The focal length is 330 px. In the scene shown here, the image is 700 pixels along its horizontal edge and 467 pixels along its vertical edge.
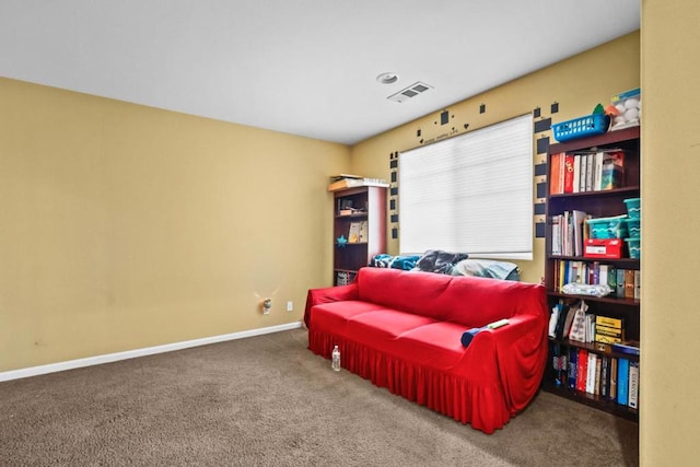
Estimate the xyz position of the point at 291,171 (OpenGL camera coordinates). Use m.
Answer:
(-0.79, 0.85, -4.50)

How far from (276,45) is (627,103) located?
94.3 inches

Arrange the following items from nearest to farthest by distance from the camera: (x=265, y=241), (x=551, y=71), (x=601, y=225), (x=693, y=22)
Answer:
(x=693, y=22)
(x=601, y=225)
(x=551, y=71)
(x=265, y=241)

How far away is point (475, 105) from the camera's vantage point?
3324 millimetres

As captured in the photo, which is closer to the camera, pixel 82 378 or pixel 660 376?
pixel 660 376

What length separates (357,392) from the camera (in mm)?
2551

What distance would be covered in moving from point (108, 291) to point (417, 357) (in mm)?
3035

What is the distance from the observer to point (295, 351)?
351 centimetres

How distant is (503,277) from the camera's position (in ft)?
9.33

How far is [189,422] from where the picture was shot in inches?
84.4

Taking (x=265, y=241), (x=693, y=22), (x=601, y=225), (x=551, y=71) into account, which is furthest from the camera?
(x=265, y=241)

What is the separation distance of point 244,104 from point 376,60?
1578mm

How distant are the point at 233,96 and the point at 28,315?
8.91ft

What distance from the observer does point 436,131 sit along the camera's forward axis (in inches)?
147

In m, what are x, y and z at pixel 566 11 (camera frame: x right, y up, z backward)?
(1.36, 1.40, -2.09)

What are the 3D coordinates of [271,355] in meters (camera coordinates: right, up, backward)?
(-0.80, -1.25, -3.38)

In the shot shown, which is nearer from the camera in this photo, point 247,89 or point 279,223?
point 247,89

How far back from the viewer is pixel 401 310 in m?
3.23

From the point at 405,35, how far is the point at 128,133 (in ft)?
9.45

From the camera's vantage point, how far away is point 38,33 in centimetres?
226

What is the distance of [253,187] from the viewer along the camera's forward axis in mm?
4188

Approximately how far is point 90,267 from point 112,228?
419 millimetres

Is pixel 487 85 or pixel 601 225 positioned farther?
pixel 487 85
